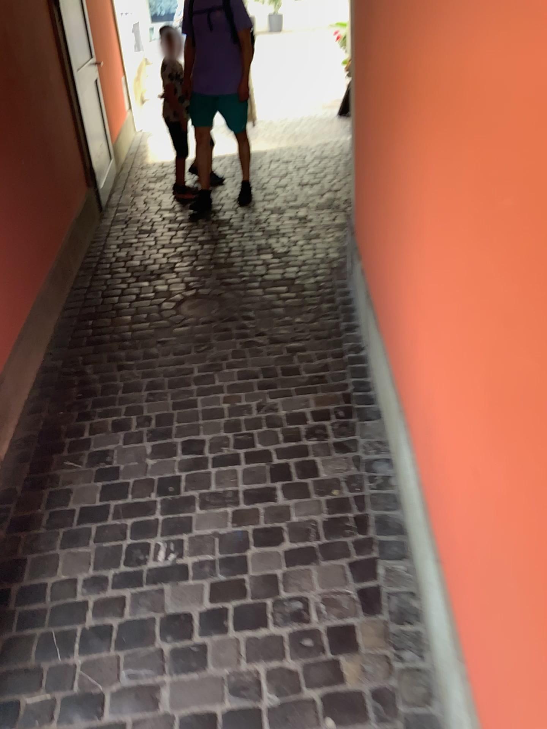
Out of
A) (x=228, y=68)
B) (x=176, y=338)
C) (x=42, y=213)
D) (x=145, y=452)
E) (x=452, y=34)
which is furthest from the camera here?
(x=228, y=68)

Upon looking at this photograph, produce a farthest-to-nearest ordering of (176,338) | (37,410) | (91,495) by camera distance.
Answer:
(176,338), (37,410), (91,495)

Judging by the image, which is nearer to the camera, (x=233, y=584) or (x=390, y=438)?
(x=233, y=584)

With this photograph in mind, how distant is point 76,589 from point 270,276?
2246 millimetres

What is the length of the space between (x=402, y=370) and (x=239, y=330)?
1.23 metres

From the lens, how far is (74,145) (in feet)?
13.9

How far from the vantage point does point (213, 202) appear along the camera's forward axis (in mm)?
4984

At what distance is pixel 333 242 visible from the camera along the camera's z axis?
4.07m

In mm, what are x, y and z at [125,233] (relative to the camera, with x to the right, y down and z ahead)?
(-1066, -893, 4418)

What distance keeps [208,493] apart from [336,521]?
446 millimetres

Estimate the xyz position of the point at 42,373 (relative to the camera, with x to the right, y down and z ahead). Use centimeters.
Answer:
(-104, 7, 276)

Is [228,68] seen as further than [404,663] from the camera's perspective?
Yes

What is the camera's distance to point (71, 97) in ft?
14.0

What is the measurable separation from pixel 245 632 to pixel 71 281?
256 centimetres

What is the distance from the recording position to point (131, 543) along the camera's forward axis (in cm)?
187

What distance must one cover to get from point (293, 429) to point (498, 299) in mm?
1473

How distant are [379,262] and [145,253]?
83.3 inches

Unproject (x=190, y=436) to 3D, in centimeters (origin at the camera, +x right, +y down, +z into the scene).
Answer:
(-31, 30, 232)

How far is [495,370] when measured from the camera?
0.95 meters

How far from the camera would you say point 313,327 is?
9.86 feet

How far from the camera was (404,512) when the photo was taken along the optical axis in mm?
1852

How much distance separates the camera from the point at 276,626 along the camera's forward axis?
63.0 inches
